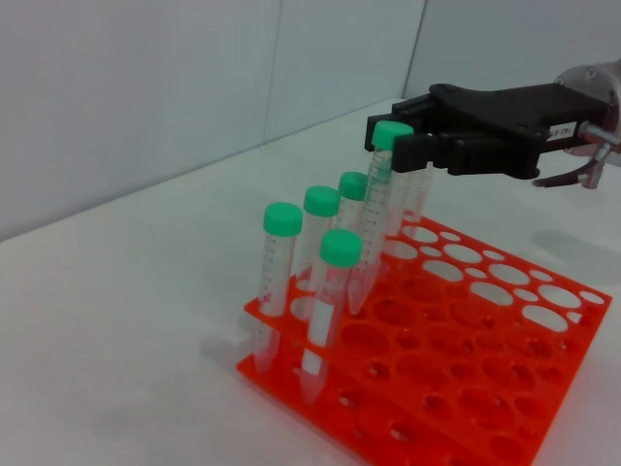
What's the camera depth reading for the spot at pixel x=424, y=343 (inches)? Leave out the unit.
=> 13.8
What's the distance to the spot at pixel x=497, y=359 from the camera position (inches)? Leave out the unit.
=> 14.0
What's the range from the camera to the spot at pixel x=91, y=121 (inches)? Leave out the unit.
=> 18.8
